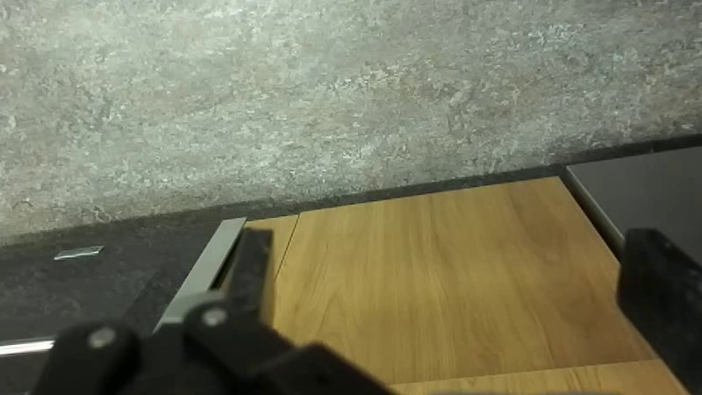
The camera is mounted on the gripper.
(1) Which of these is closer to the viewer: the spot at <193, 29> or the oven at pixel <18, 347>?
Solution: the oven at pixel <18, 347>
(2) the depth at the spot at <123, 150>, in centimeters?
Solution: about 128.5 cm
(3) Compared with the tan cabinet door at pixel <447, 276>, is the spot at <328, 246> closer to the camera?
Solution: no
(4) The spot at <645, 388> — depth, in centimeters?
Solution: about 53.0 cm
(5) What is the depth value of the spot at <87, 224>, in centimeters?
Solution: about 135.8 cm
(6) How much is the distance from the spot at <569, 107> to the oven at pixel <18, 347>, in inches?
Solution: about 38.2 in
